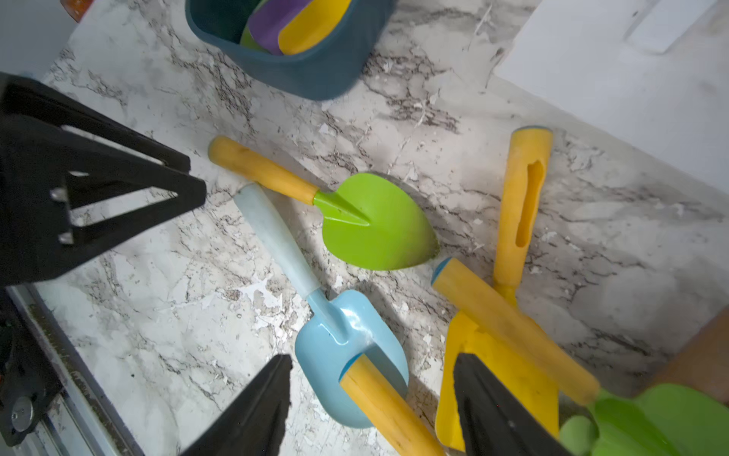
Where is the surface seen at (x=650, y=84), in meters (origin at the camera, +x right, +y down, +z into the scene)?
(0.193, -0.090, 0.173)

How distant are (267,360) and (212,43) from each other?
0.816ft

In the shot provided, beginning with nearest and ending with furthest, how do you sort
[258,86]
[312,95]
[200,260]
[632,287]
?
1. [632,287]
2. [312,95]
3. [200,260]
4. [258,86]

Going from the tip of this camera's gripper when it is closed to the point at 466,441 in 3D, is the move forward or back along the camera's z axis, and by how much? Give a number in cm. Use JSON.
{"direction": "back", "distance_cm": 1.7}

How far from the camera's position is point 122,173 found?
110mm

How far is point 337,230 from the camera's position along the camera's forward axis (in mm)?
220

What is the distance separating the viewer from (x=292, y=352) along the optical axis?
21.5cm

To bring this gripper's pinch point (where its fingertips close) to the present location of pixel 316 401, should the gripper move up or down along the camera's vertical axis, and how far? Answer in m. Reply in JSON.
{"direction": "down", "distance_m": 0.080}

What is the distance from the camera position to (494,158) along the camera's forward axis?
203mm

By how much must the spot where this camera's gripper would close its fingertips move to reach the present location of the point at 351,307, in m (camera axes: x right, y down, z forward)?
(-0.012, 0.009, 0.108)

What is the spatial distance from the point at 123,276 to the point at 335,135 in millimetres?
264

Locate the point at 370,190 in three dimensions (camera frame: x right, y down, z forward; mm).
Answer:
(4, -28, 215)

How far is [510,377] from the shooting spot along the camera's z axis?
169 mm

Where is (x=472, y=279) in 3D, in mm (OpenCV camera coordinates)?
(70, 33, 169)

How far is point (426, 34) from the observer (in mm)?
235

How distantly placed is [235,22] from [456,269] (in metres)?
0.300

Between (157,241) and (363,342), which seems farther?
(157,241)

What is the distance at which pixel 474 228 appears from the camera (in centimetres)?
19.8

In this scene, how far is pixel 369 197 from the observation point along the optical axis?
0.707 ft

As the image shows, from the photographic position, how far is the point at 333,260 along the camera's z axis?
0.221m

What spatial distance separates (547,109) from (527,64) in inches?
1.41

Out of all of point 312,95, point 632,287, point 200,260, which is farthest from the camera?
point 200,260

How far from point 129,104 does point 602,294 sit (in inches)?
19.93

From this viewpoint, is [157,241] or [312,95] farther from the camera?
[157,241]

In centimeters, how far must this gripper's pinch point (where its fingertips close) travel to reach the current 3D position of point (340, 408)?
12.2

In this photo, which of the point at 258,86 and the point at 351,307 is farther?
the point at 258,86

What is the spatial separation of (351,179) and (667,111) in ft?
0.724
